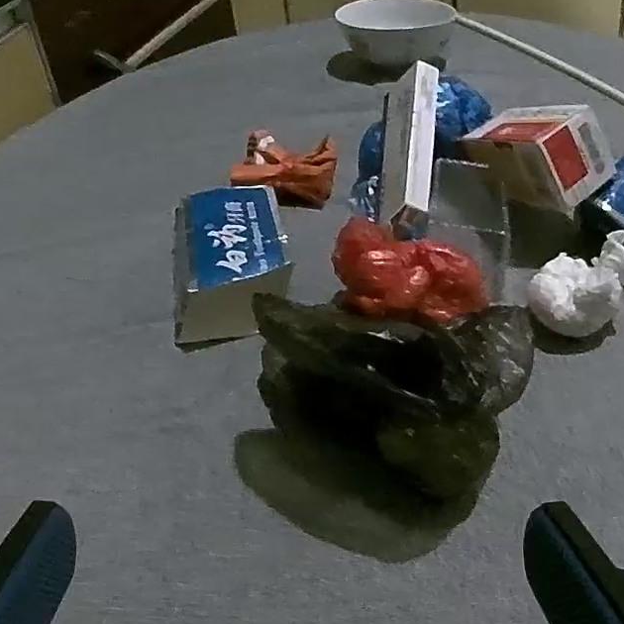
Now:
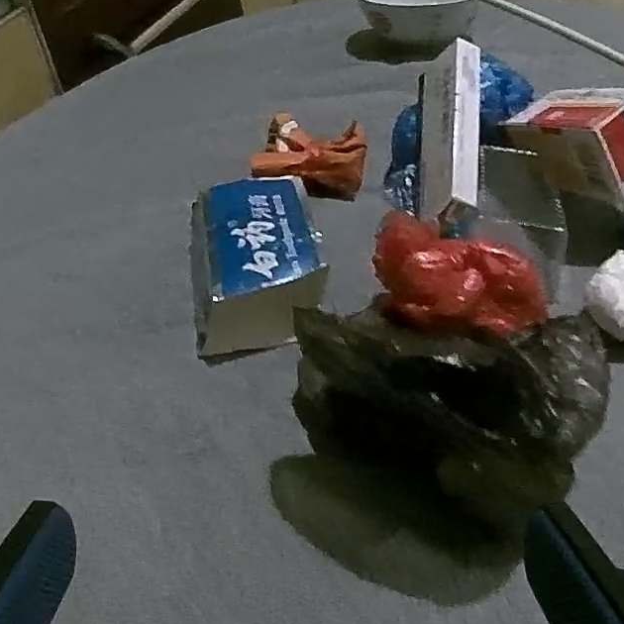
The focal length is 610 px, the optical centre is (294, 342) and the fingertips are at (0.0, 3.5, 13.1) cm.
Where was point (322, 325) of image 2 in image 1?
[282, 311]
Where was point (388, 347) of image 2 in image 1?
[336, 330]
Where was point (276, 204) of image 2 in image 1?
[249, 210]
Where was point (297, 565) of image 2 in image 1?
[261, 530]
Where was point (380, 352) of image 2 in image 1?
[330, 335]
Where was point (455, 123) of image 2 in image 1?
[411, 137]
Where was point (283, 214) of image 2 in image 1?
[255, 218]
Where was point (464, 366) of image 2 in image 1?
[393, 340]
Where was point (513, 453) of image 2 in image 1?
[444, 422]
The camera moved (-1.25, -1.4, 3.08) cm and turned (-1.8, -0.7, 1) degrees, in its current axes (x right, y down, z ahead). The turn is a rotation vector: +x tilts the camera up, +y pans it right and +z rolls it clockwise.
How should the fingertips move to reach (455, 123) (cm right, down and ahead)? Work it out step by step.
In image 1: (411, 137)
Lens distortion: too large to triangulate
Depth by eye ≈ 28.2 cm
Right of the camera ≈ 8.0 cm
Down from the camera ≈ -10.9 cm
Offset = (right, down, depth) − fingertips = (8.0, -10.9, 28.2) − (0.0, 3.5, 13.1) = (8.0, -14.4, 15.1) cm
Would the fingertips close on that exact spot? no
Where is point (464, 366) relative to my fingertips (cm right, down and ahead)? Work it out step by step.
In image 1: (393, 340)
Lens distortion: small
With the camera's turn undone = (393, 340) rotated by (1.8, 0.7, -1) degrees = (401, 319)
Disparity in x = 401 − 464 = -63 px
Pixels from centre = 401 − 294 = 107 px
Depth = (focal length × move right − pixels from centre × move ahead) ÷ disparity = (610 × (-1.25) − 107 × 3.08) ÷ (-63) = (-762.5 − 329.56) ÷ (-63) = -1092.06 ÷ (-63) = 17.3 cm
Right of the camera = (x − centre x) × depth ÷ focal length = (464 − 294) × 17.3 ÷ 610 = 4.8 cm
Down from the camera = (y − centre y) × depth ÷ focal length = (366 − 342) × 17.3 ÷ 610 = 0.7 cm
Offset = (right, down, depth) − fingertips = (4.8, 0.7, 17.3) − (0.0, 3.5, 13.1) = (4.8, -2.8, 4.2) cm
Would the fingertips close on that exact spot? no
